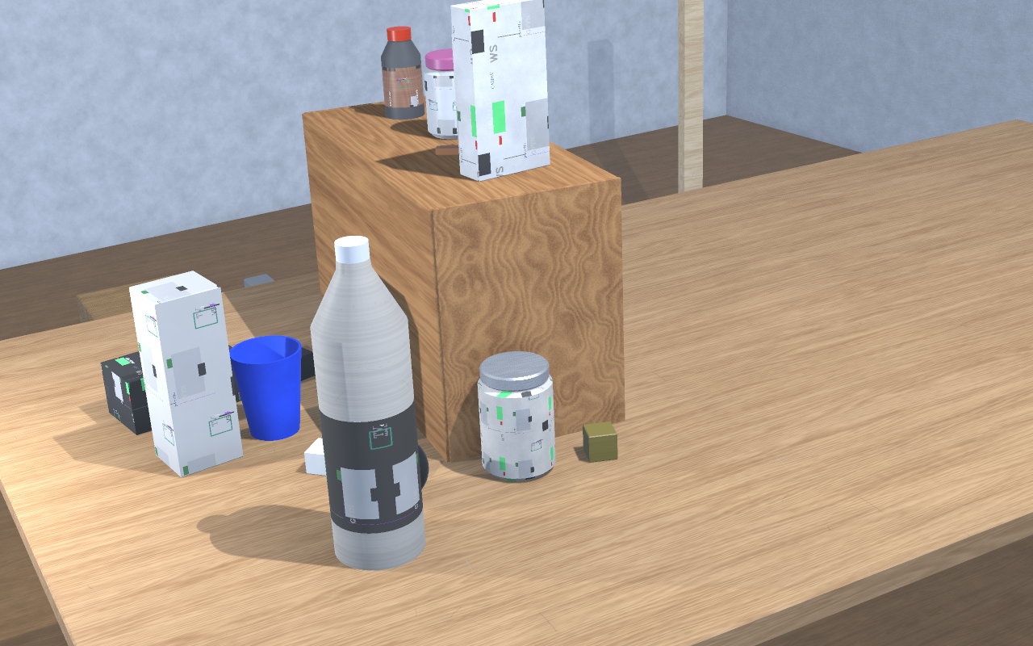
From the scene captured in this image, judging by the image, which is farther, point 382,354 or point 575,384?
point 575,384

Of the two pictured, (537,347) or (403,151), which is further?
(403,151)

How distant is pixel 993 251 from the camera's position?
6.643ft

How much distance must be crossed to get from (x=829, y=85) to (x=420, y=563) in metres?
4.716

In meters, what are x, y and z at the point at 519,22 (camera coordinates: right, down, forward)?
(0.003, -0.313, 1.444)

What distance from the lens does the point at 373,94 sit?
529.5 cm

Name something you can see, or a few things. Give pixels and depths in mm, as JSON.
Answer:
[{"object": "bottle", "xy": [367, 416], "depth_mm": 1242}, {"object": "box", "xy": [187, 371], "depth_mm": 1459}]

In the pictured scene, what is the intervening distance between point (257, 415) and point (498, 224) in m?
0.362

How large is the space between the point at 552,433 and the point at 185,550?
388 mm

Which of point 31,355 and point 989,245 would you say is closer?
point 31,355

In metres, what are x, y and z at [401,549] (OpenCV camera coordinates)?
(-0.108, 0.212, 1.303)

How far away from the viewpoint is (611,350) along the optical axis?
5.020 feet

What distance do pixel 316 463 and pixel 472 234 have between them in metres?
0.299

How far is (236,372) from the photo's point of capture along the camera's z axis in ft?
5.037

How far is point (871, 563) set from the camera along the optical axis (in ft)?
4.187

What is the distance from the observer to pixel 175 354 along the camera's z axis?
1445mm

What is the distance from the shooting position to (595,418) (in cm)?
155.2

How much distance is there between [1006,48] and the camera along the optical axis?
487.4 centimetres
